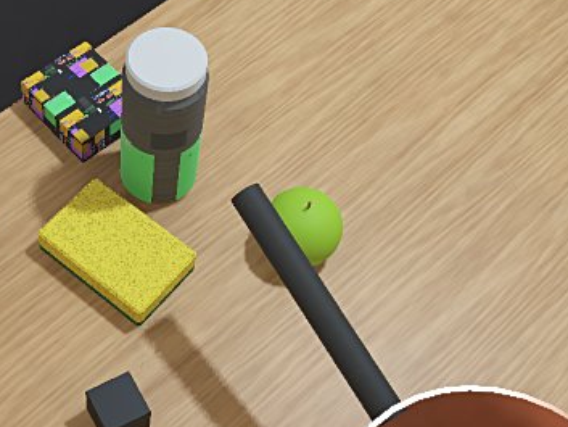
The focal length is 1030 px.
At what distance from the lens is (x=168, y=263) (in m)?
0.775

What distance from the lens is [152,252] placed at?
30.61 inches

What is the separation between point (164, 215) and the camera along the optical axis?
82.5 cm

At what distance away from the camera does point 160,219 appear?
2.697 ft

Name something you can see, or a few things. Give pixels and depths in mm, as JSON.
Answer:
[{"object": "sponge", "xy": [116, 252], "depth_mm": 773}, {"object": "cube", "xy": [118, 410], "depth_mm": 701}]

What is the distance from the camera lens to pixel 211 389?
0.755 meters

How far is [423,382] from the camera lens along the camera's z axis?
2.572 ft
